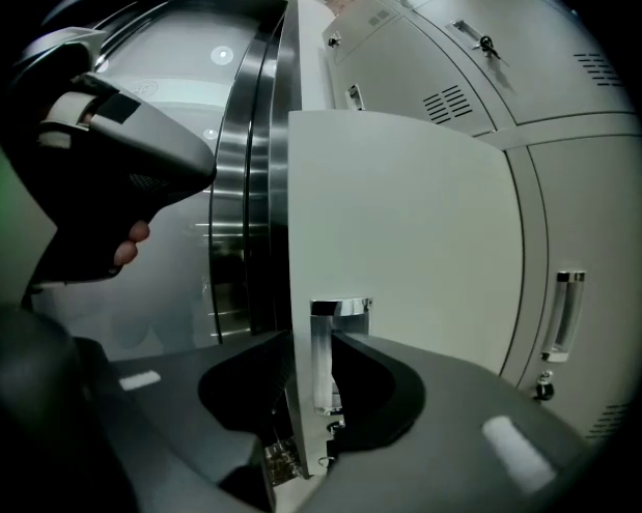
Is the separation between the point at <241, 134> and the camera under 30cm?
No
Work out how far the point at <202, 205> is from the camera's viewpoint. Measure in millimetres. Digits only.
350
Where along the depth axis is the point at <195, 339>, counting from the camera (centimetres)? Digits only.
32.7
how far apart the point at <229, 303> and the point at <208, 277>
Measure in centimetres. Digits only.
9.0
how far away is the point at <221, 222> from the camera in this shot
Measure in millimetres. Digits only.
374
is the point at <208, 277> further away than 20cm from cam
Yes
